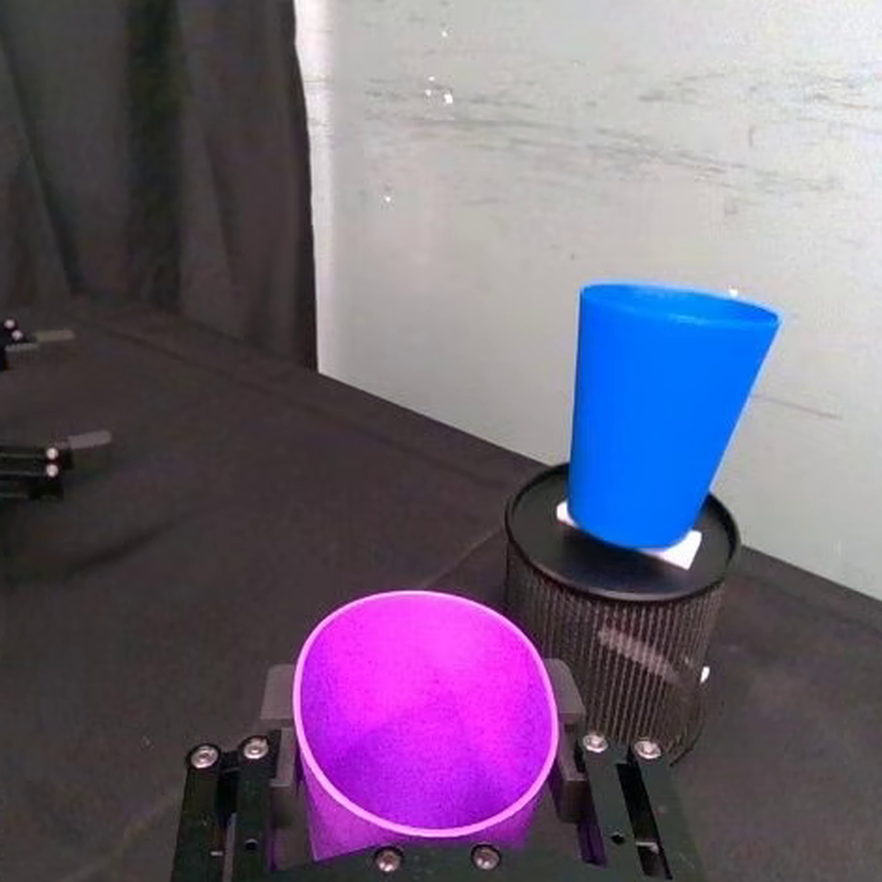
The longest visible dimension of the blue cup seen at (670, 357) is 9.4 centimetres.
